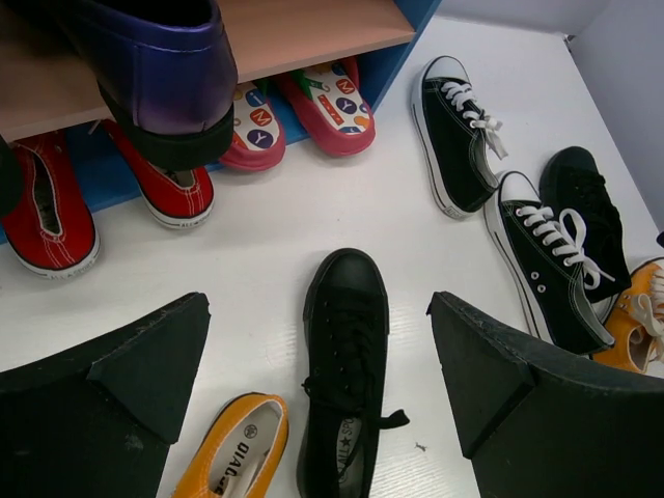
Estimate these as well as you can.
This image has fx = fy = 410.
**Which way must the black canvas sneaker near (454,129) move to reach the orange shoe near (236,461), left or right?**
left

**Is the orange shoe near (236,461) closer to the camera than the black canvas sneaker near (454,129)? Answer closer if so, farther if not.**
closer

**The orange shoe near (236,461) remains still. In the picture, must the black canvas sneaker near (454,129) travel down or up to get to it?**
down

